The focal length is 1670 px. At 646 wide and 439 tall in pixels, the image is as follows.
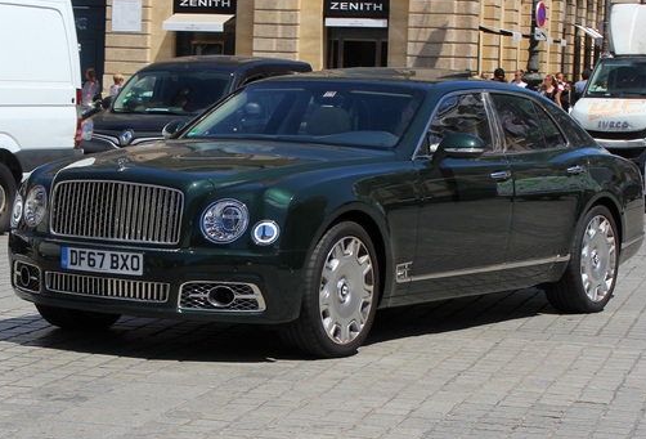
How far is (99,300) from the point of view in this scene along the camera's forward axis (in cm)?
851

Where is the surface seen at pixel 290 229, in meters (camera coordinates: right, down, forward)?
(-0.16, 0.05, 8.27)

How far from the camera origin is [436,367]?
8.52m

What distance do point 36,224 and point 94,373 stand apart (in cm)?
114

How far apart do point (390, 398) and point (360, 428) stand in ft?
2.29

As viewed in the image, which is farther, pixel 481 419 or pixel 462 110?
pixel 462 110

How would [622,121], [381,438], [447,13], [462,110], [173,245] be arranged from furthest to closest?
[447,13]
[622,121]
[462,110]
[173,245]
[381,438]

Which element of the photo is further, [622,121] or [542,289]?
[622,121]

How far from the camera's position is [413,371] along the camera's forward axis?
27.5ft

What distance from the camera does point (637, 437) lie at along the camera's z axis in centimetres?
688

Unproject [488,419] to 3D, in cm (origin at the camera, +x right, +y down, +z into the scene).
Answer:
(71, 86, 717)

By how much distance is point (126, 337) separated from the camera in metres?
9.30

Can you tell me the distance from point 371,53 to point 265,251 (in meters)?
36.8

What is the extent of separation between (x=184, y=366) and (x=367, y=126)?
198cm

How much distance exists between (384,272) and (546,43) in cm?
4898

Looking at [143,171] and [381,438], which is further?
[143,171]

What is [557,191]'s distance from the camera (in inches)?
414

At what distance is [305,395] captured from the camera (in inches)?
300

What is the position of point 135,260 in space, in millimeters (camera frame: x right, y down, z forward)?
(-939, 207, 8383)

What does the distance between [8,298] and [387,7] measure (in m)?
33.6

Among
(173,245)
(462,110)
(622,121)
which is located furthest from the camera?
(622,121)

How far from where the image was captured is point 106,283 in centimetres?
849

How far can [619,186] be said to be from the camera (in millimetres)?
11241
